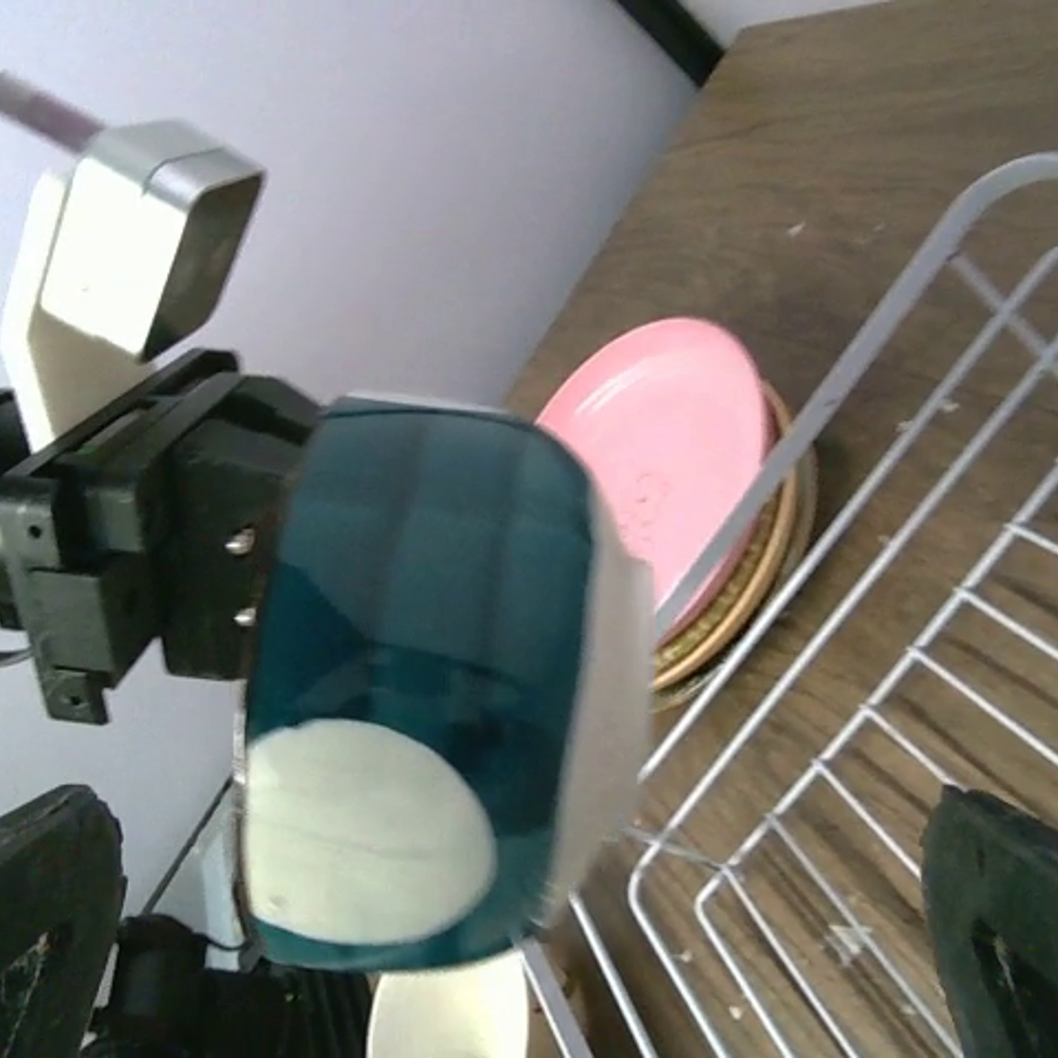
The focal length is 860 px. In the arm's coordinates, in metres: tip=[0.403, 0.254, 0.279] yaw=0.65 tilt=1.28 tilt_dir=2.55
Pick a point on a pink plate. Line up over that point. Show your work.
Pink plate: at (668, 419)
Spot straight below the gripper: right of the image
Offset right in the image ≈ -0.111 m
Offset up in the image ≈ 0.313 m
Image right, in the arm's axes = (cos(yaw), sin(yaw)) = (cos(0.65), sin(0.65)) = (0.796, 0.605)
Image up, in the arm's axes = (-sin(yaw), cos(yaw)) = (-0.605, 0.796)
Move = offset right * image right + offset up * image up = -0.111 * (0.796, 0.605) + 0.313 * (-0.605, 0.796) = (-0.278, 0.182) m
New position = tip + move = (0.403, 0.254) + (-0.278, 0.182) = (0.125, 0.436) m
Length of the move = sqrt((-0.278)^2 + 0.182^2) = 0.332 m
Lined up to begin with (within 0.02 m)? 0.332 >= 0.02, so no
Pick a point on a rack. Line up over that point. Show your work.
Rack: at (785, 935)
Spot straight below the gripper: right of the image
Offset right in the image ≈ -0.128 m
Offset up in the image ≈ 0.062 m
Image right, in the arm's axes = (cos(yaw), sin(yaw)) = (cos(0.65), sin(0.65)) = (0.796, 0.605)
Image up, in the arm's axes = (-sin(yaw), cos(yaw)) = (-0.605, 0.796)
Move = offset right * image right + offset up * image up = -0.128 * (0.796, 0.605) + 0.062 * (-0.605, 0.796) = (-0.139, -0.028) m
New position = tip + move = (0.403, 0.254) + (-0.139, -0.028) = (0.264, 0.226) m
Length of the move = sqrt((-0.139)^2 + (-0.028)^2) = 0.142 m
Lined up to begin with (within 0.02 m)? 0.142 >= 0.02, so no
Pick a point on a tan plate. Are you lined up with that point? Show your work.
Tan plate: at (730, 607)
Spot straight below the gripper: right of the image
Offset right in the image ≈ -0.100 m
Offset up in the image ≈ 0.188 m
Image right, in the arm's axes = (cos(yaw), sin(yaw)) = (cos(0.65), sin(0.65)) = (0.796, 0.605)
Image up, in the arm's axes = (-sin(yaw), cos(yaw)) = (-0.605, 0.796)
Move = offset right * image right + offset up * image up = -0.100 * (0.796, 0.605) + 0.188 * (-0.605, 0.796) = (-0.193, 0.089) m
New position = tip + move = (0.403, 0.254) + (-0.193, 0.089) = (0.210, 0.343) m
Length of the move = sqrt((-0.193)^2 + 0.089^2) = 0.213 m
Lined up (within 0.02 m)? 0.213 >= 0.02, so no
